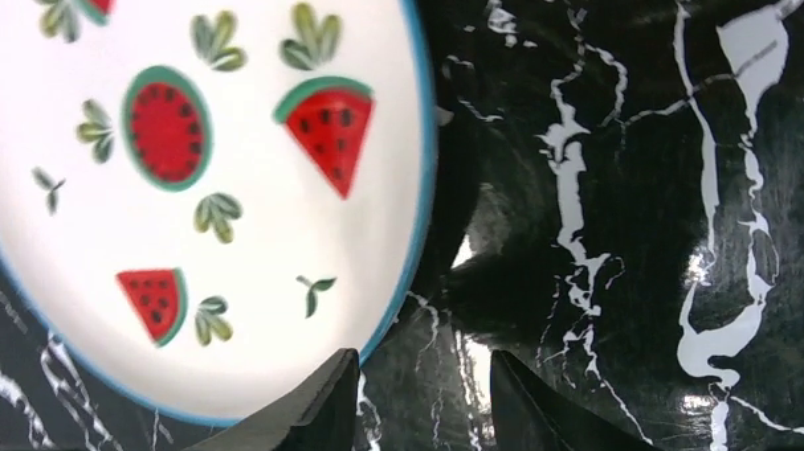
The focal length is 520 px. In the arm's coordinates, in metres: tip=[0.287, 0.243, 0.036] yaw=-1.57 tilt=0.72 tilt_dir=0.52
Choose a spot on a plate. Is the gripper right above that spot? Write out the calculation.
Plate: at (219, 155)
Going straight down, the gripper lands at: (454, 336)
Error right in the image ≈ -0.082 m
Error up in the image ≈ 0.059 m
Image right, in the arm's axes = (cos(yaw), sin(yaw)) = (cos(-1.57), sin(-1.57)) = (0.001, -1.000)
Image up, in the arm's axes = (-sin(yaw), cos(yaw)) = (1.000, 0.001)
Move = error right × image right + error up × image up = -0.082 × (0.001, -1.000) + 0.059 × (1.000, 0.001) = (0.059, 0.082) m
New position = tip + move = (0.287, 0.243) + (0.059, 0.082) = (0.346, 0.325) m
Length of the move = √(0.059² + 0.082²) = 0.101 m
Lined up (within 0.02 m)? 0.101 ≥ 0.02, so no
